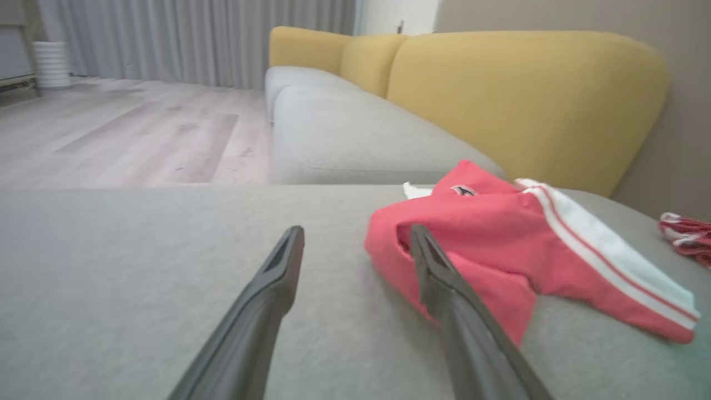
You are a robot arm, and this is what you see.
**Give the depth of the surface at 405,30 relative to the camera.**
196.9 centimeters

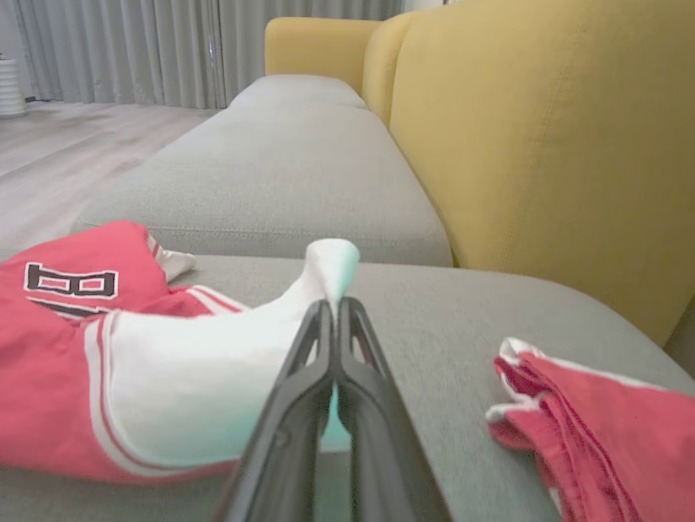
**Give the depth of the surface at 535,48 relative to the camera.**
49.1 centimeters

